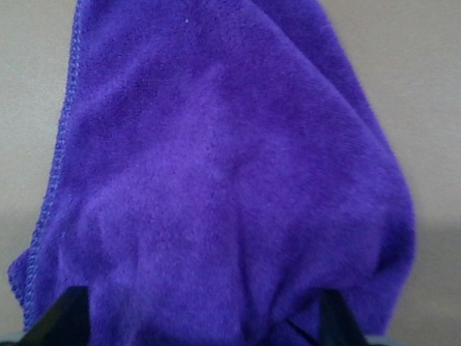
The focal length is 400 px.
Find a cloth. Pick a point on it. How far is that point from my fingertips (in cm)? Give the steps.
Where the fingertips would meet: pixel (208, 297), depth: about 16.4 cm
Cloth: pixel (222, 192), depth: about 16.0 cm
Forward = object depth - fingertip depth = 16.0 - 16.4 = -0.4 cm
Right of the fingertips: about 0.6 cm
Down from the fingertips: about -4.4 cm
Total distance = sqrt(forward^2 + right^2 + down^2) = sqrt((-0.4)^2 + 0.6^2 + (-4.4)^2) = 4.5 cm
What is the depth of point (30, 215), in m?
0.187
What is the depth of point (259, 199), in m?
0.160
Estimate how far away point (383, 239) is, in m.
0.155
